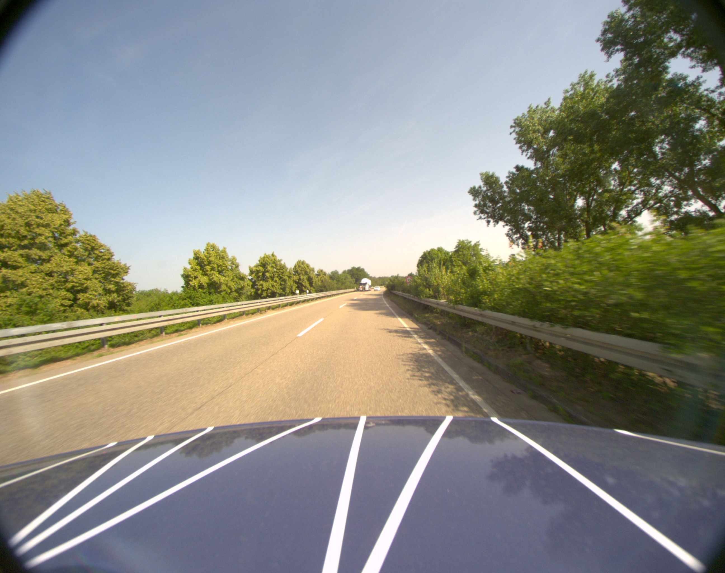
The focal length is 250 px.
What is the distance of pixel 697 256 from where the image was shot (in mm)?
2630

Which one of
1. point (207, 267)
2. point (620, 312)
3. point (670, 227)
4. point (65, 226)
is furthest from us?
point (207, 267)

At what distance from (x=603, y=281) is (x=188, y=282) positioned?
3418cm

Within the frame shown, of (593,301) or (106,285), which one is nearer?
(593,301)

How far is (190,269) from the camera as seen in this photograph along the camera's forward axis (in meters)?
27.5

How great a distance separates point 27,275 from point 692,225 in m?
39.6

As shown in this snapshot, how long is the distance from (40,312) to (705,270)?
692 inches

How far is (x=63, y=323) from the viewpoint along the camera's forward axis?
1172 centimetres

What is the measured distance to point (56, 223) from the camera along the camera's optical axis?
50.5 feet

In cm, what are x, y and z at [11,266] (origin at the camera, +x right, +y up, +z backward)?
(-2200, 142, -1590)

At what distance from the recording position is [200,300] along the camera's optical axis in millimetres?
19780

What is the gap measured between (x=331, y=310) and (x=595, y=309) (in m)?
16.2

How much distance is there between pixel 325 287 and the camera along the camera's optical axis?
50189mm

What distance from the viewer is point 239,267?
110 feet

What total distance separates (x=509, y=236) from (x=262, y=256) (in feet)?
129

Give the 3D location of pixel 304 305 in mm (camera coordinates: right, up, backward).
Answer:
(-5662, -1532, -24182)

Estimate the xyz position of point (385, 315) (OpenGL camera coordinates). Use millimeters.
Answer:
(1221, -1445, -14107)

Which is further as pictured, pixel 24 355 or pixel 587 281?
pixel 24 355

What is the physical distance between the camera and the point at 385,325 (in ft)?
34.7

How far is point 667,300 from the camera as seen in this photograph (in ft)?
8.29

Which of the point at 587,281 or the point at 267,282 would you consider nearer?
the point at 587,281

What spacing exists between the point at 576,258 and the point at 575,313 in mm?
892

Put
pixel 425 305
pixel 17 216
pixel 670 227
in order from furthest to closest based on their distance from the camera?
1. pixel 670 227
2. pixel 17 216
3. pixel 425 305
